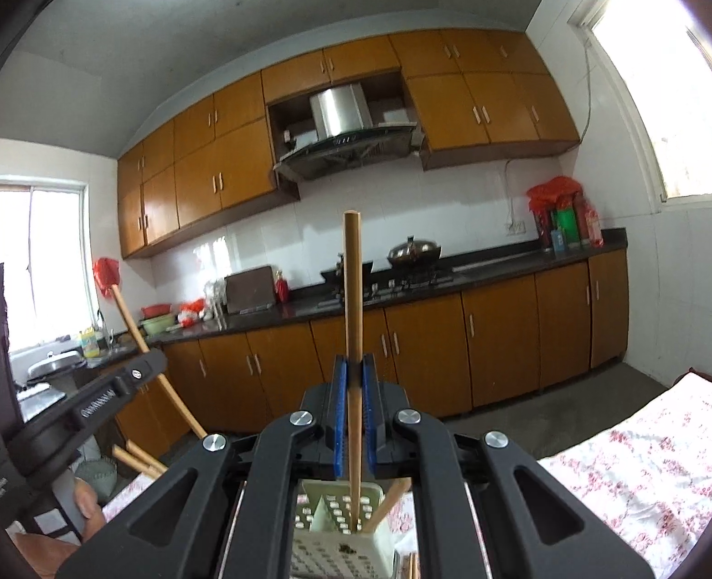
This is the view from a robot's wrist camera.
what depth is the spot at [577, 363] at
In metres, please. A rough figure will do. Approximately 1.20 metres
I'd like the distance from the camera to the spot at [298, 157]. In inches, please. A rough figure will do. Approximately 56 inches
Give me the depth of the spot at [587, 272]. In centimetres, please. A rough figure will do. Approximately 113 centimetres
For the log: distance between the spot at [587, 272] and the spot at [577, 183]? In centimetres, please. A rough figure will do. Approximately 74 centimetres
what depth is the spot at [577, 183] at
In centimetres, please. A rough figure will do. Approximately 138 centimetres
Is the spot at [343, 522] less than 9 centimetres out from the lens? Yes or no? No
